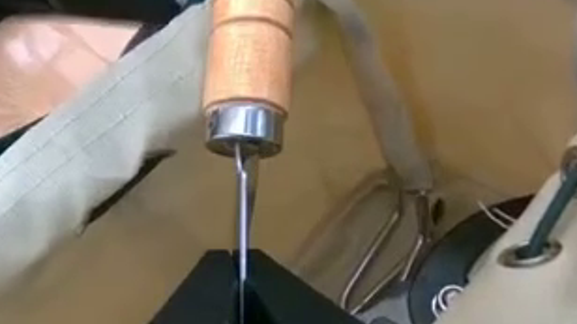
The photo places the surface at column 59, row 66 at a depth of 42.6cm.
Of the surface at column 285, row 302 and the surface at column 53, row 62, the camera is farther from the surface at column 53, row 62.
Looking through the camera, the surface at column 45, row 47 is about 45.0cm away.
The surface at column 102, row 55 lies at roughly 41.4cm from the camera.
